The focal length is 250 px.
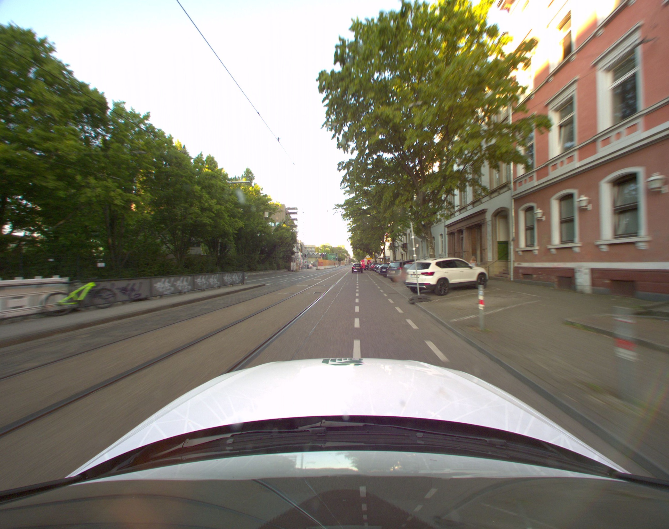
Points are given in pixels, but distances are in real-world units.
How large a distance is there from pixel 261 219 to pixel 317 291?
2793 centimetres

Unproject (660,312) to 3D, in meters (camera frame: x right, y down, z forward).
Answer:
(8.00, 1.23, 6.24)

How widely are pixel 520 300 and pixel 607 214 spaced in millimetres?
4672

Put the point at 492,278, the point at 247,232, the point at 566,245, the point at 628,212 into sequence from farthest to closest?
the point at 247,232 > the point at 492,278 > the point at 566,245 > the point at 628,212

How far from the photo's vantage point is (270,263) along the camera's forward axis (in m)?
46.3

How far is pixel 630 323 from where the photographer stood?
189 inches

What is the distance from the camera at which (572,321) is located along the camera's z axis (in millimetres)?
5299

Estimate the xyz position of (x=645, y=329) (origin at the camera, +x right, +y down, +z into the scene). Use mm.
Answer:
(5359, 1143, 4384)

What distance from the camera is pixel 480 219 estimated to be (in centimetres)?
1760

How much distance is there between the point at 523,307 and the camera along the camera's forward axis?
23.4 ft

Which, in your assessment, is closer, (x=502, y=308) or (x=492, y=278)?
(x=502, y=308)

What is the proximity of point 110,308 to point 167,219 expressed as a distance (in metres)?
16.4

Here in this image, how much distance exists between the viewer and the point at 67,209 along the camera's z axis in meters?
15.0

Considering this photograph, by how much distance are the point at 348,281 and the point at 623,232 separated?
15150mm

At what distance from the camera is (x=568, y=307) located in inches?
272

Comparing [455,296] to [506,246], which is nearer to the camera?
[455,296]

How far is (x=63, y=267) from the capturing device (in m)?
16.2

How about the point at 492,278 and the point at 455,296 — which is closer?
the point at 455,296

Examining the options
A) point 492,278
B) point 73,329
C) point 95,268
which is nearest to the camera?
point 73,329

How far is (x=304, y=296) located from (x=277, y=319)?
4.24 m

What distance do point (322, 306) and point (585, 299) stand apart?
27.3 ft

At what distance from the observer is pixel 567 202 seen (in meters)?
10.7

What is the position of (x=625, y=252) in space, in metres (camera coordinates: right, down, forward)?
(9.42, -0.35, 8.25)
